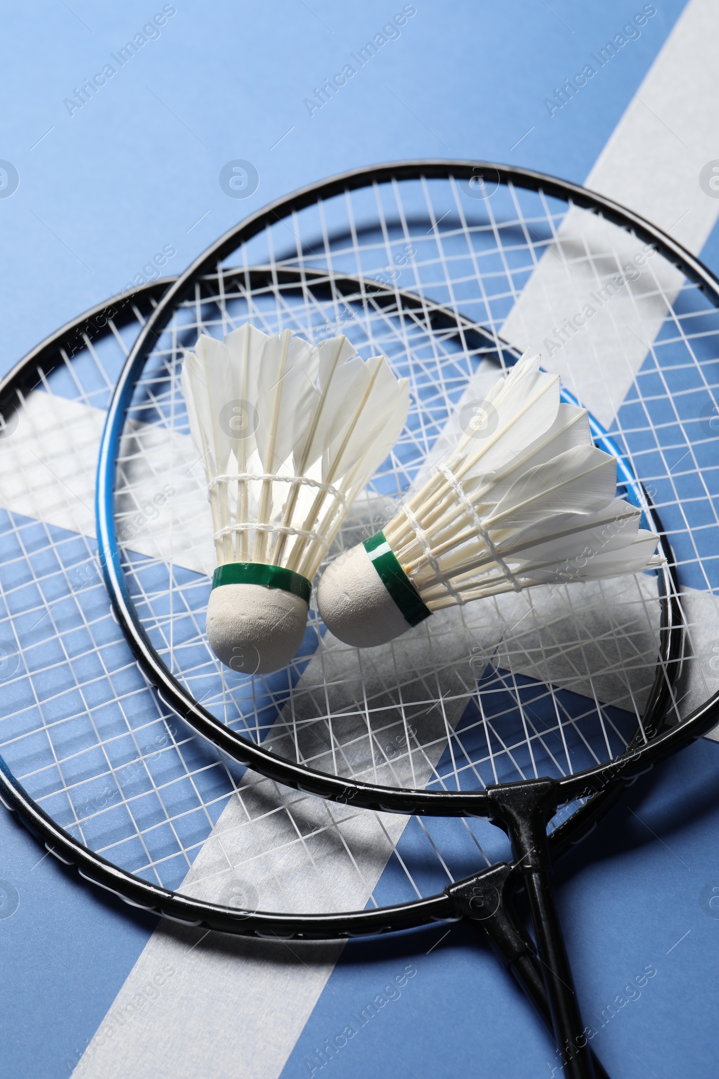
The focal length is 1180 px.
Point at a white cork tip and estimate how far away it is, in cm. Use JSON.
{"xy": [255, 627], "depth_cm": 30.1}
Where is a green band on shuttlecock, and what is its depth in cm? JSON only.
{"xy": [263, 577], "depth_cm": 30.5}
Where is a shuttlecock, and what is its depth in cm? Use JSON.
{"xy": [279, 473], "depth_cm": 31.2}
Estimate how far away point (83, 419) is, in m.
0.38
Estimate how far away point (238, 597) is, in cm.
30.3
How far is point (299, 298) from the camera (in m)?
0.39
